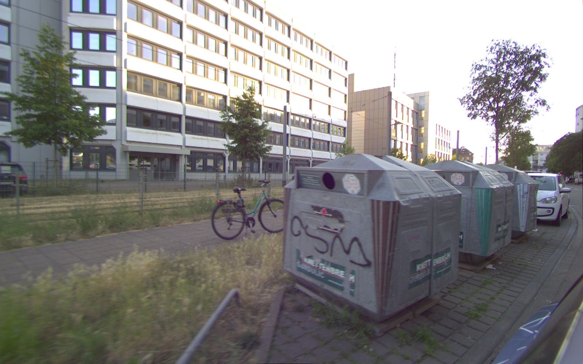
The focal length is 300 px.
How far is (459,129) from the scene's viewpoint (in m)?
37.3

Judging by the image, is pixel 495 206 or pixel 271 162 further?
pixel 271 162

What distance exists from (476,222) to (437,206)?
1.95 metres

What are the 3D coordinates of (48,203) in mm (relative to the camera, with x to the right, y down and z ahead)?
(-9034, 923, 11396)

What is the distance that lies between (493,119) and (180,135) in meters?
27.7

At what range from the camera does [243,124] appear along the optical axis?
84.9 ft

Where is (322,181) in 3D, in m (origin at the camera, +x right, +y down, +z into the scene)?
(0.37, 0.03, 3.22)

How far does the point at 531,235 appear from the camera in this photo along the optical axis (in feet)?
23.0

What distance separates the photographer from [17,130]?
46.7 ft

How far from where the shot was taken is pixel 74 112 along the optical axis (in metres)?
16.4

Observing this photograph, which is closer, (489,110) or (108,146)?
(489,110)

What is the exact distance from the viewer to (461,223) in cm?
459

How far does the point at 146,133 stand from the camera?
28.9 m

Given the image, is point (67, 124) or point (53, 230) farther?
point (67, 124)

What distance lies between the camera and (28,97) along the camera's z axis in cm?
1574

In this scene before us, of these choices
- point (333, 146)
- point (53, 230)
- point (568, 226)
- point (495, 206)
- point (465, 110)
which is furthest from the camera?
point (333, 146)

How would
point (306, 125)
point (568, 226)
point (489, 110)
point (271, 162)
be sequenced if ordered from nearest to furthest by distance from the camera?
point (568, 226)
point (489, 110)
point (271, 162)
point (306, 125)

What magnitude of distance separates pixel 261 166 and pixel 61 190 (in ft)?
90.4

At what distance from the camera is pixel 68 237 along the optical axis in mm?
5578

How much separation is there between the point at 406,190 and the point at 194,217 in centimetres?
638

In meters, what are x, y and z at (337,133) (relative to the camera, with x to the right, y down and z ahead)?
(9.39, -8.27, 57.25)

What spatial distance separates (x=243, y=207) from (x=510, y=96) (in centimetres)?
1370

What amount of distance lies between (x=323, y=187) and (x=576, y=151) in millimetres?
79400
